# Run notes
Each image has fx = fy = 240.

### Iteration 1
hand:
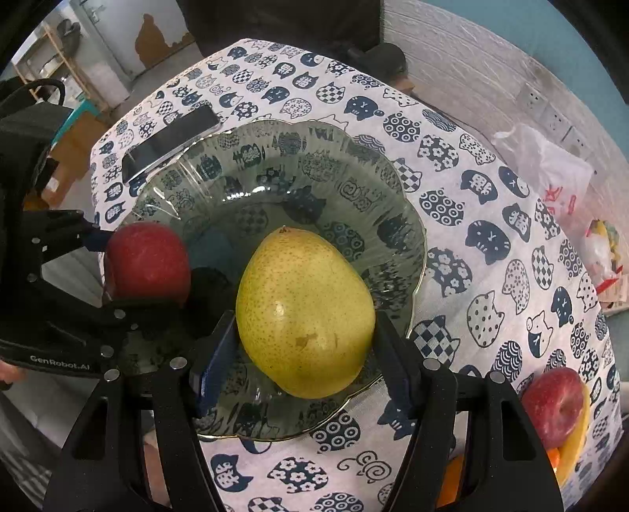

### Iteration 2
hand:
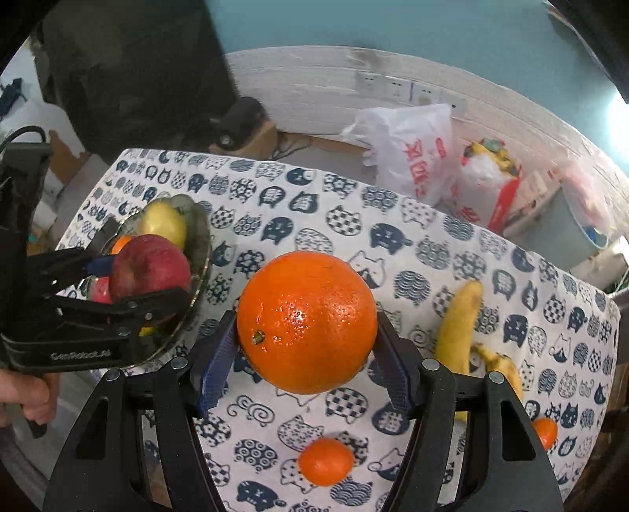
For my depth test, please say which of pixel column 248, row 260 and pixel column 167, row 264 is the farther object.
pixel column 248, row 260
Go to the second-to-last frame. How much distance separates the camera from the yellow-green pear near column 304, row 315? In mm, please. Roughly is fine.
about 88 mm
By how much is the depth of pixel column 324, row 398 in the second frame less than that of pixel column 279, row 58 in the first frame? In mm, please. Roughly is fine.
94 mm
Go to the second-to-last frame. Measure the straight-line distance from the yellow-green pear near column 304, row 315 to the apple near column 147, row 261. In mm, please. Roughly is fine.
about 110 mm
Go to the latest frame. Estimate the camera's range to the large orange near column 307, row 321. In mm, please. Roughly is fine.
about 81 mm
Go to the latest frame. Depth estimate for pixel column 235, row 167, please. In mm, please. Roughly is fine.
about 334 mm
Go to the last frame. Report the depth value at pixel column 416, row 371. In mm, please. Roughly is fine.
about 69 mm
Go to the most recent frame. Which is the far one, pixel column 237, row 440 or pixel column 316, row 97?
pixel column 316, row 97
